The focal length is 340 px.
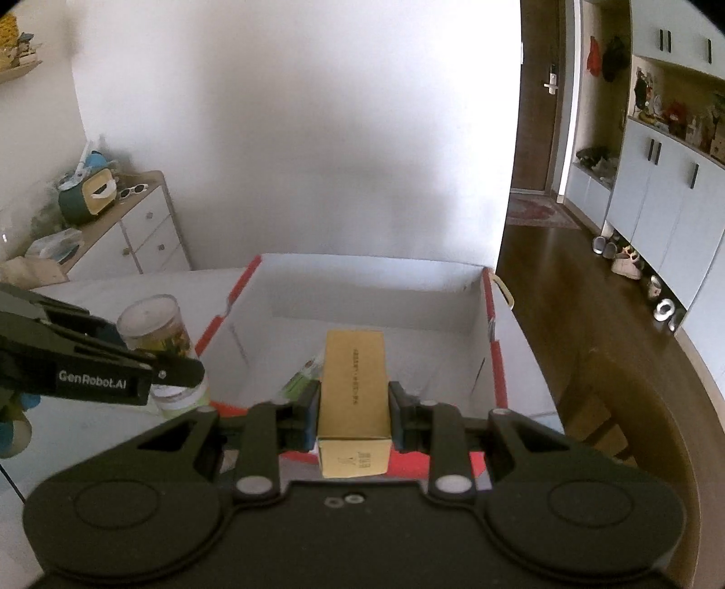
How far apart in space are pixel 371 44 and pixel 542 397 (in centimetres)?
97.2

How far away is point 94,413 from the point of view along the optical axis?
33.9 cm

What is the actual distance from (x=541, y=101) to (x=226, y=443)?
2.849 m

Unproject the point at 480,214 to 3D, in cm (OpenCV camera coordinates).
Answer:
(44.6, -33.4, 111.3)

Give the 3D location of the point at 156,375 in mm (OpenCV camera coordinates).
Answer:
(-96, 32, 140)

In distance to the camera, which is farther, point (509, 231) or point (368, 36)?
point (509, 231)

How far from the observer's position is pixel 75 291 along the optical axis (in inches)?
22.17

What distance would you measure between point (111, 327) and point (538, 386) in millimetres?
414

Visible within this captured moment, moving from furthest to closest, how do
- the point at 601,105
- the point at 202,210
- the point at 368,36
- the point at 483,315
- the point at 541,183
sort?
the point at 541,183 → the point at 601,105 → the point at 202,210 → the point at 368,36 → the point at 483,315

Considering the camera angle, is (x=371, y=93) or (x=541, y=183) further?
(x=541, y=183)

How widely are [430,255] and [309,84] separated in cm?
74.1

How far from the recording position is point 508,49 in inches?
28.03

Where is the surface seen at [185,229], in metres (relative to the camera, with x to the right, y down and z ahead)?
(-0.662, -0.308, 1.172)

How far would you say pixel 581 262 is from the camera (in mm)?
1739

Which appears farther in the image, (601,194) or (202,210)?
(601,194)

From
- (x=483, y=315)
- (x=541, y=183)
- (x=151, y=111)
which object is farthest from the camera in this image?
(x=541, y=183)

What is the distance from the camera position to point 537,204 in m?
2.273

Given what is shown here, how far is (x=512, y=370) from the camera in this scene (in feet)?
1.190

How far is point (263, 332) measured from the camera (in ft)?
1.385

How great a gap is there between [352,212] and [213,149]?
531 mm

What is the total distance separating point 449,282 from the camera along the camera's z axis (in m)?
0.367

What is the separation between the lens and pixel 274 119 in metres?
0.913

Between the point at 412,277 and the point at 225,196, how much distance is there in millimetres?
958
